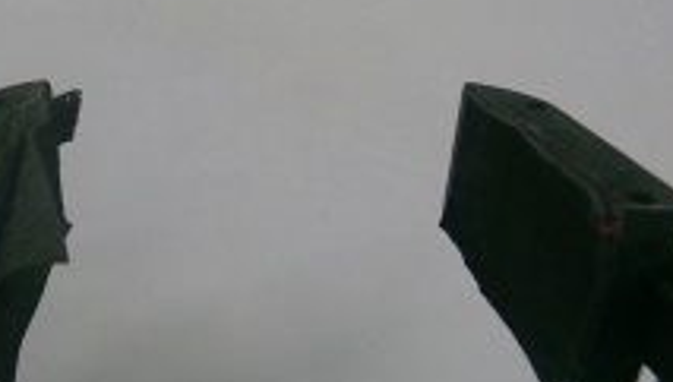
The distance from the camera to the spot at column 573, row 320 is 9 centimeters.
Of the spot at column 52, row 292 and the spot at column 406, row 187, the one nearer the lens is the spot at column 52, row 292.
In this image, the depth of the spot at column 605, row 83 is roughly 26 centimeters.
